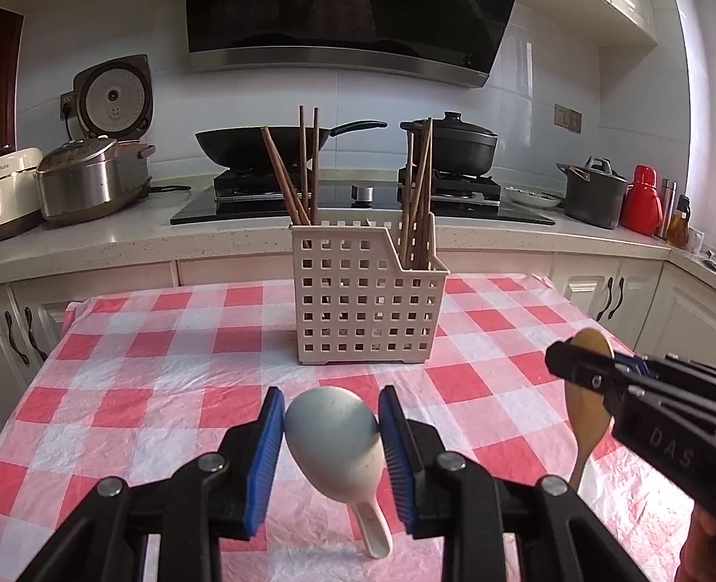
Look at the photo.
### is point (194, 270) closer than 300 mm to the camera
no

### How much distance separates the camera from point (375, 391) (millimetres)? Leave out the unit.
323

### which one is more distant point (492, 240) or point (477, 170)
point (477, 170)

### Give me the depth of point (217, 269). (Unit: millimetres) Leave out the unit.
514

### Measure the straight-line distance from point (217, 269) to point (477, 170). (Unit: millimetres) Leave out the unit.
626

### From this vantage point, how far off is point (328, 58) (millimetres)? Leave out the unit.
822

